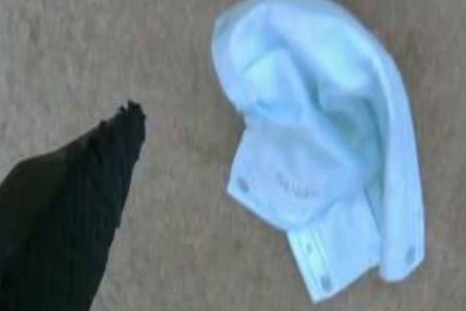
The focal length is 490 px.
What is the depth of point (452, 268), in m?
0.27
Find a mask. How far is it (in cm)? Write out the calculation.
Location: (324, 154)
Edges: (237, 152), (414, 131)
Span in pixels = sqrt((414 - 237)^2 + (152 - 131)^2) = 178 px
Physical span ≈ 8.5 cm
Depth = focal length * physical span / span in pixels = 490 * 8.5 / 178 = 23.4 cm
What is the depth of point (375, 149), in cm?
21.7
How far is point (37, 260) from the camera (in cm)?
7.7
